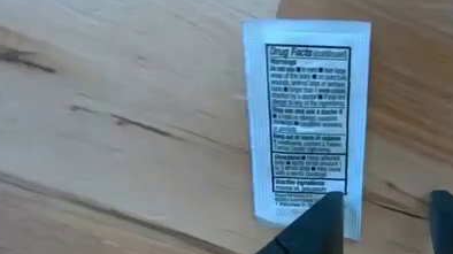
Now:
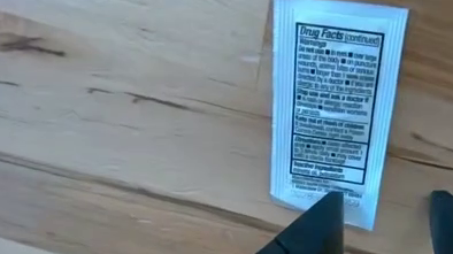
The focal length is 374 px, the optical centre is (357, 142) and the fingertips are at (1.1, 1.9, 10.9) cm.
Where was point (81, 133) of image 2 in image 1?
[56, 149]
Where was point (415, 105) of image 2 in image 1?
[389, 154]
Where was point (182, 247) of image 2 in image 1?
out of view
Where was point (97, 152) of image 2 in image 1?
[70, 169]
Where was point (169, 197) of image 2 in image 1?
[139, 220]
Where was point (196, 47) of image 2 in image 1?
[188, 80]
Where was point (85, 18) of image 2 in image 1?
[82, 40]
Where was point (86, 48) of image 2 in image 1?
[78, 68]
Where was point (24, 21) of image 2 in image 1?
[18, 35]
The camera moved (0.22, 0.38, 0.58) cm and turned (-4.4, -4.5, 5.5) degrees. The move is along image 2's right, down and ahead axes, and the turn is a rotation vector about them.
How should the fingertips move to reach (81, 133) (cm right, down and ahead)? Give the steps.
In image 1: (56, 149)
Lens distortion: small
With the camera's turn undone = (56, 149) rotated by (4.4, 4.5, -5.5) degrees = (102, 147)
Parallax in x = 102 - 81 = 21 px
Pixels from centre = 102 - 357 = -255 px
Depth = (focal length * move right - pixels from centre * move ahead) / parallax = (374 * 0.22 - (-255) * 0.58) / 21 = (82.28 - (-147.9)) / 21 = 230.18 / 21 = 11.0 cm
Right of the camera = (x - centre x) * depth / focal length = (81 - 357) * 11.0 / 374 = -8.1 cm
Down from the camera = (y - centre y) * depth / focal length = (133 - 142) * 11.0 / 374 = -0.3 cm
From the fingertips = (right, down, depth) - fingertips = (-8.1, -0.3, 11.0) - (1.1, 1.9, 10.9) = (-9.2, -2.2, 0.1) cm
Is that point where the fingertips would close? no
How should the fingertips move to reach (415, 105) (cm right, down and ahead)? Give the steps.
In image 1: (389, 154)
Lens distortion: small
With the camera's turn undone = (389, 154) rotated by (4.4, 4.5, -5.5) degrees = (418, 121)
Parallax in y = 121 - 105 = 16 px
Pixels from centre = 121 - 142 = -21 px
Depth = (focal length * move down - pixels from centre * move ahead) / parallax = (374 * 0.38 - (-21) * 0.58) / 16 = (142.12 - (-12.18)) / 16 = 154.3 / 16 = 9.6 cm
Right of the camera = (x - centre x) * depth / focal length = (415 - 357) * 9.6 / 374 = 1.5 cm
Down from the camera = (y - centre y) * depth / focal length = (105 - 142) * 9.6 / 374 = -0.9 cm
From the fingertips = (right, down, depth) - fingertips = (1.5, -0.9, 9.6) - (1.1, 1.9, 10.9) = (0.4, -2.8, -1.3) cm
Is that point where the fingertips would close? no
